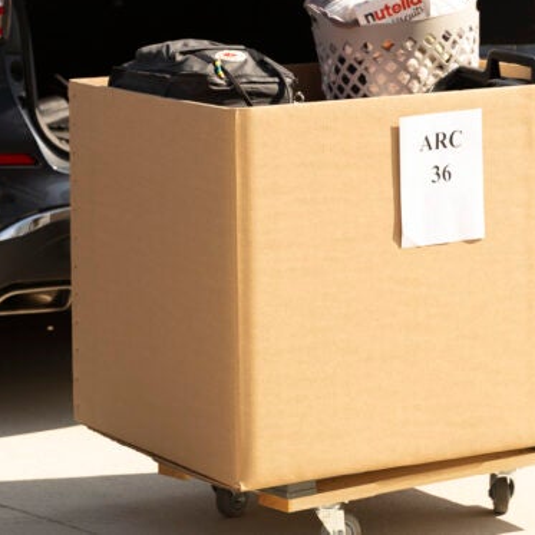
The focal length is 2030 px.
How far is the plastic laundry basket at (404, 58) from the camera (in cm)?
465.6
